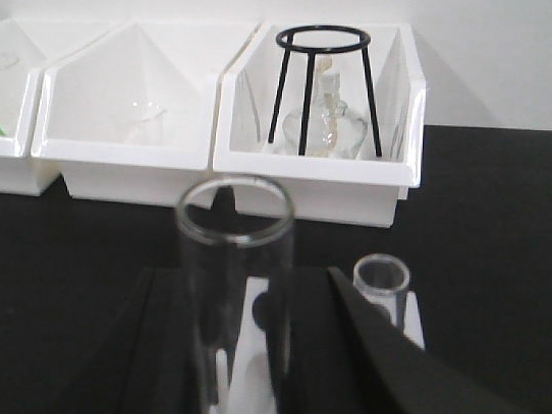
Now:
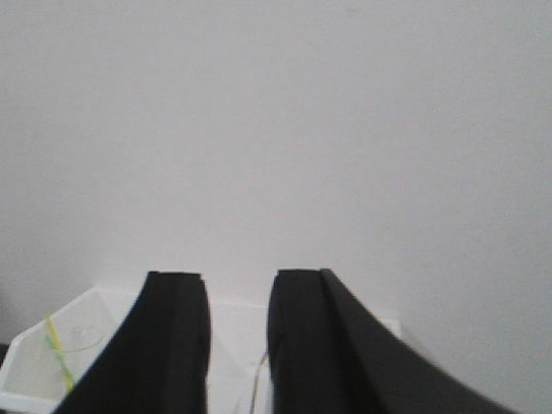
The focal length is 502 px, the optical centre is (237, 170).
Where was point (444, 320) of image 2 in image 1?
[467, 18]
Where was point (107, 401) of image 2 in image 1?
on the gripper
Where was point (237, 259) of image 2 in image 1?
out of view
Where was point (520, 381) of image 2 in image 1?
out of view
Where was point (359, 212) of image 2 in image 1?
out of view
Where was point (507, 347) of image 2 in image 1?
[546, 45]
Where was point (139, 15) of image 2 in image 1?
out of view
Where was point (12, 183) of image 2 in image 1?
out of view
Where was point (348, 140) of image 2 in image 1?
out of view
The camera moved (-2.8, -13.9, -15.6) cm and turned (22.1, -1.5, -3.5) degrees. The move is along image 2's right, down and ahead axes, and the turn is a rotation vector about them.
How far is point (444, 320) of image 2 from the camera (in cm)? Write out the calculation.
In image 1: (467, 18)
Lens distortion: small
With the camera's turn undone = (467, 18) rotated by (-22.1, 1.5, 3.5) degrees = (478, 230)
Parallax in y = 230 - 320 = -90 px
Pixels from centre = 230 - 170 = 60 px
Depth = (focal length * move down - pixels from centre * move ahead) / parallax = (502 * (-13.9) - 60 * (-15.6)) / (-90) = (-6977.8 - (-936)) / (-90) = -6041.8 / (-90) = 67.1 cm
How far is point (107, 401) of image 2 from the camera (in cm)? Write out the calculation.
In image 1: it moves with the camera, so can't triangulate
Depth by eye ~ 7.1 cm
